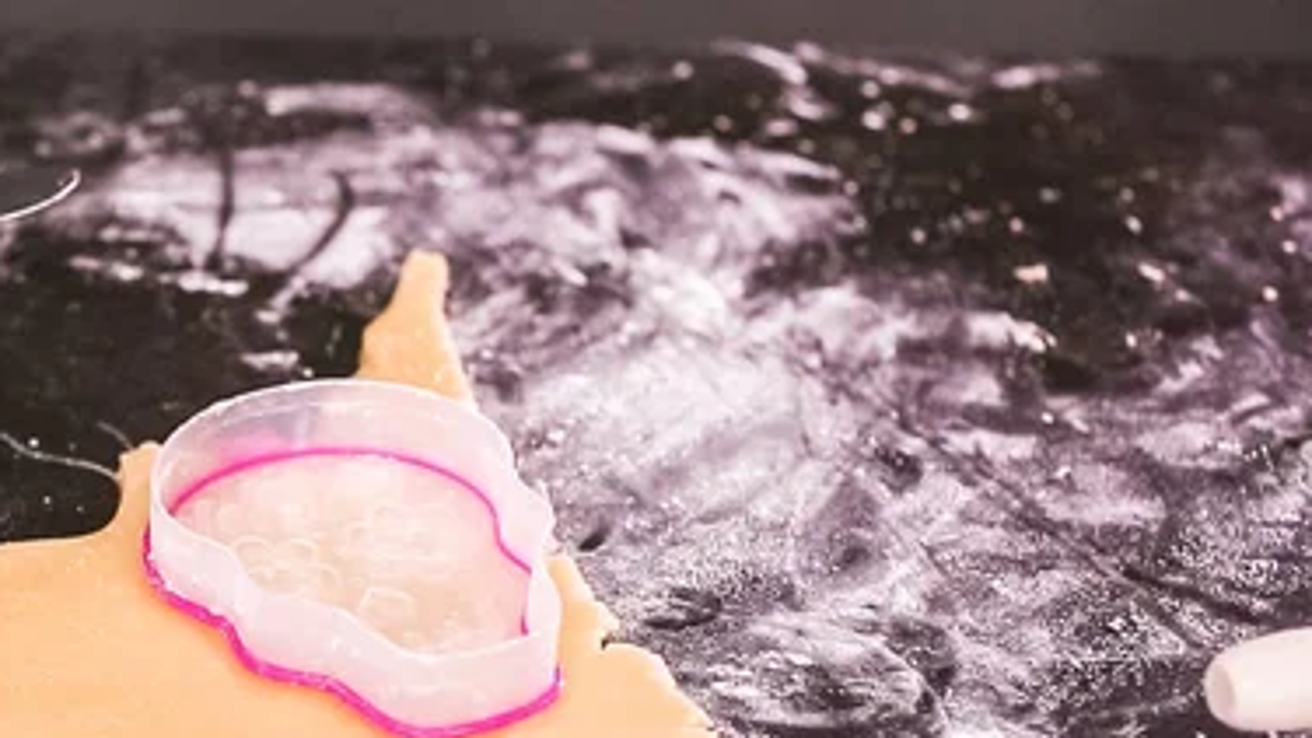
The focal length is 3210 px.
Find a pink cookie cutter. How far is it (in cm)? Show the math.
Position in the image: (337, 627)
Edge pixels: (176, 431), (558, 690)
Apparent size = sqrt((558 - 176)**2 + (690 - 431)**2) = 462 px
True size ~ 9.9 cm
Depth = focal length * true size / apparent size = 3210 * 9.9 / 462 = 68.8 cm
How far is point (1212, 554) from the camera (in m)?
0.730
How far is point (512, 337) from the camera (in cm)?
79.4
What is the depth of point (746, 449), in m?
0.757
